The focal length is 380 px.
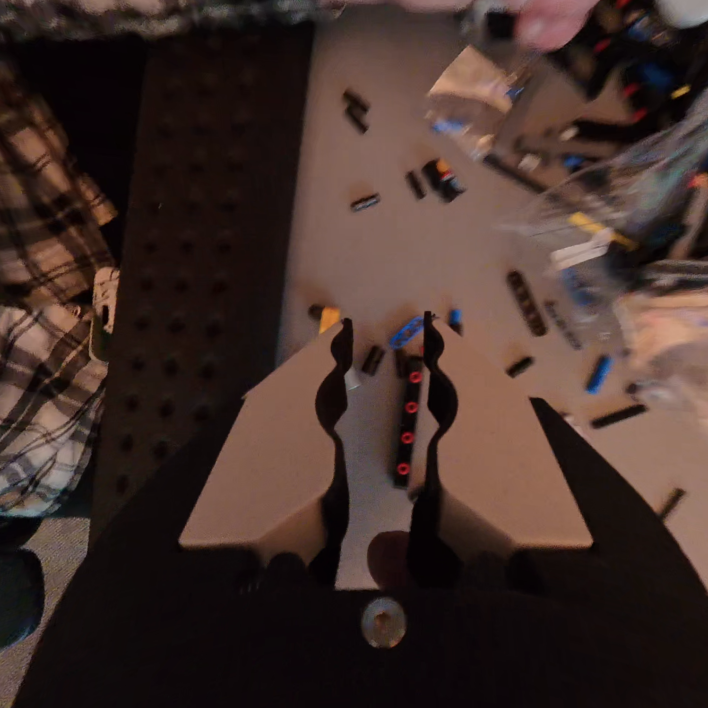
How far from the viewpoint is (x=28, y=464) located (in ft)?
1.026

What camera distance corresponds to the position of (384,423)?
0.681ft

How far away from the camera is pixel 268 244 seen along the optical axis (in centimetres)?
20.4

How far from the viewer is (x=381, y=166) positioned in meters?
0.224

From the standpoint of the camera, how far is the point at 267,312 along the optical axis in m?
0.205

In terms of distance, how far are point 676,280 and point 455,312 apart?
0.327 ft

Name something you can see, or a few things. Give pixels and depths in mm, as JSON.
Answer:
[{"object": "black beam", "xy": [409, 425], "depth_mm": 198}]

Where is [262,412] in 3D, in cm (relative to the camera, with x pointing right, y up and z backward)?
(-2.1, -1.4, -9.1)

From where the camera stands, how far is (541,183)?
0.214 metres

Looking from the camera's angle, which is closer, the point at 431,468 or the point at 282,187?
the point at 431,468

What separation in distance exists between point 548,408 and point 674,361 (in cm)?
15.8

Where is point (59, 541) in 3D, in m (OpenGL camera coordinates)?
(-0.708, -0.457, -0.989)

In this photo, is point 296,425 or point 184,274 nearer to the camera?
point 296,425

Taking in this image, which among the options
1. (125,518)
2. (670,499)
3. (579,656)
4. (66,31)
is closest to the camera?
(579,656)

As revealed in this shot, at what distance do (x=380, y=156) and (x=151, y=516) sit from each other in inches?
8.59

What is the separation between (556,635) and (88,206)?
0.363 meters

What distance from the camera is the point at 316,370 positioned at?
4.11 inches

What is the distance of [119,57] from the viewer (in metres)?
0.300
